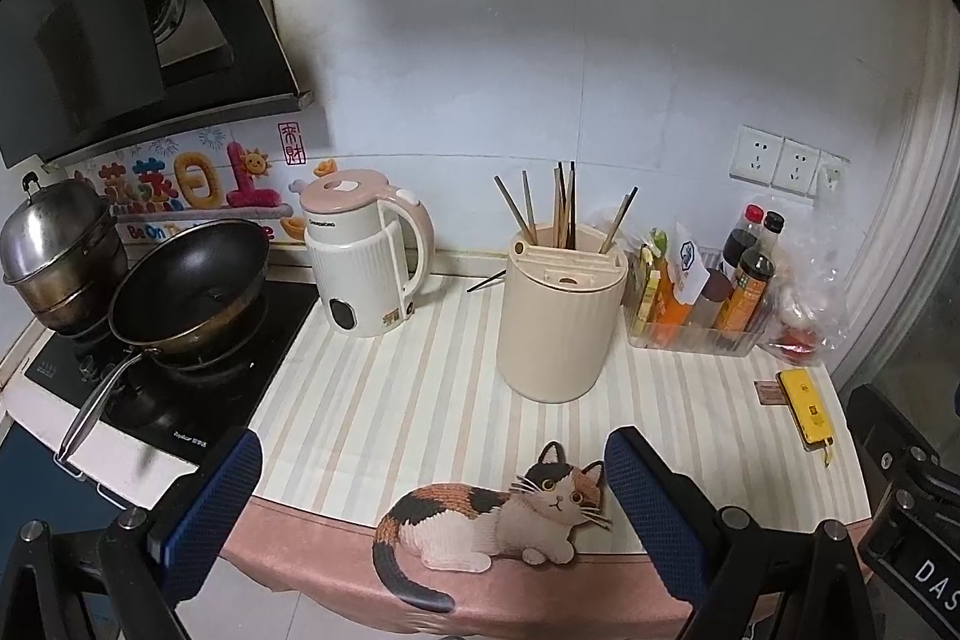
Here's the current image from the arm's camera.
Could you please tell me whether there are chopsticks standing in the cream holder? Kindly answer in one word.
Yes
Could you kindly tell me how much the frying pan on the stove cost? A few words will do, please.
The photo can't show its price.
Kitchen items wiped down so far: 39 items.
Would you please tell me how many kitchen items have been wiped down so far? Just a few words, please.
39 items
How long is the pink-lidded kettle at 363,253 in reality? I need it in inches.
around 9.9 inches
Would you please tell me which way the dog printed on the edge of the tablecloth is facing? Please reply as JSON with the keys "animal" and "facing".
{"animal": "cat, not a dog", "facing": "towards the camera"}
